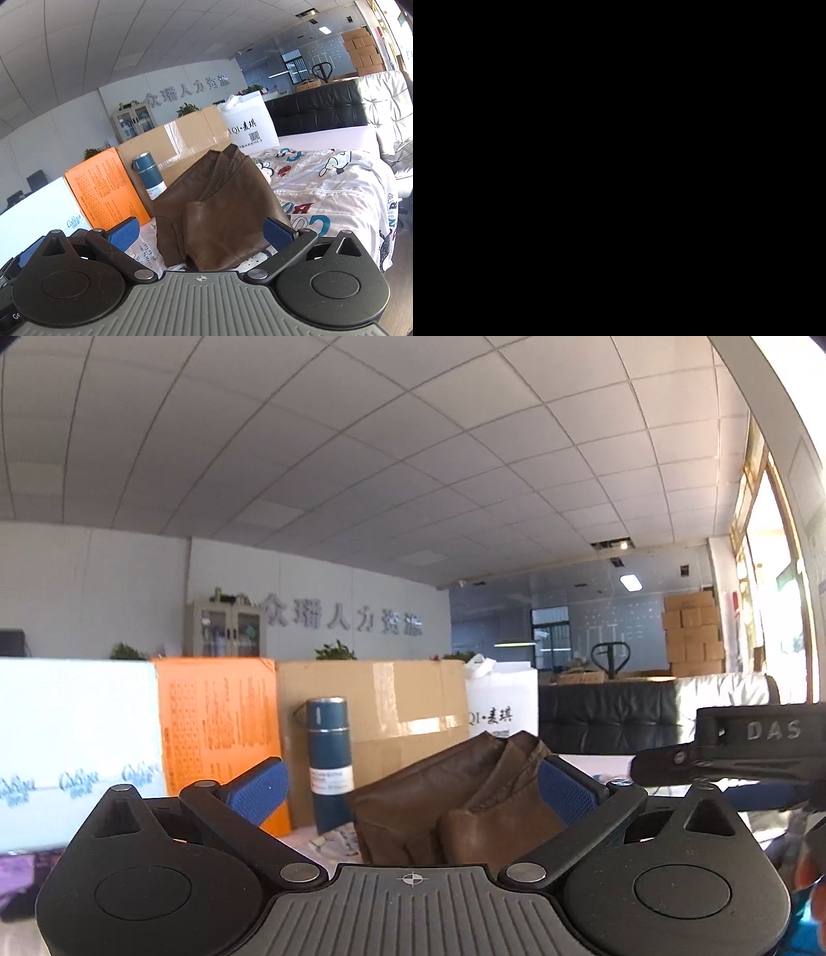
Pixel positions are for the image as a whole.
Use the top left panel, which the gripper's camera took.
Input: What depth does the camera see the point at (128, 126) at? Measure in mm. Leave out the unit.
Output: 3746
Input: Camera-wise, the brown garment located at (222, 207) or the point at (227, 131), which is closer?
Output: brown garment located at (222, 207)
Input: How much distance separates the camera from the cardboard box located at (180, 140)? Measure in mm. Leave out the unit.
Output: 691
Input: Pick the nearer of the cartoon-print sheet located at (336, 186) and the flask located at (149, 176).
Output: cartoon-print sheet
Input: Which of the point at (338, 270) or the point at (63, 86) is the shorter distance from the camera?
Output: point at (338, 270)
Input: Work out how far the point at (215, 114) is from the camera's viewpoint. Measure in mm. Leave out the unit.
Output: 738
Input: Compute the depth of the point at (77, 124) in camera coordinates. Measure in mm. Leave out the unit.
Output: 3445
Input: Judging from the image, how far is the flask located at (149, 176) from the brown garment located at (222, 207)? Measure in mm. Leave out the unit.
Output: 289
